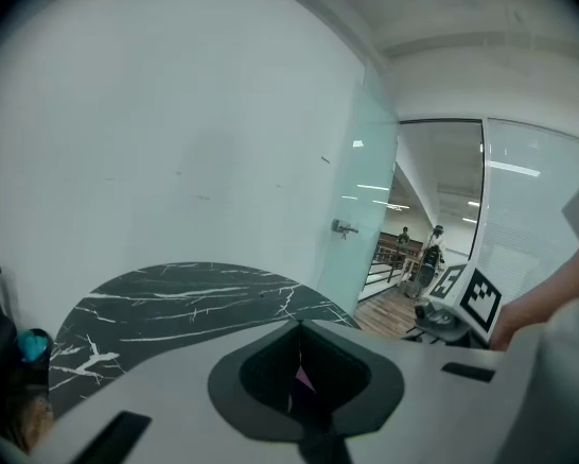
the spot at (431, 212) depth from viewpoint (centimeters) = 330
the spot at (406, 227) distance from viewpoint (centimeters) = 359
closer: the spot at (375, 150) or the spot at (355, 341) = spot at (355, 341)
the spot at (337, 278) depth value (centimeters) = 126
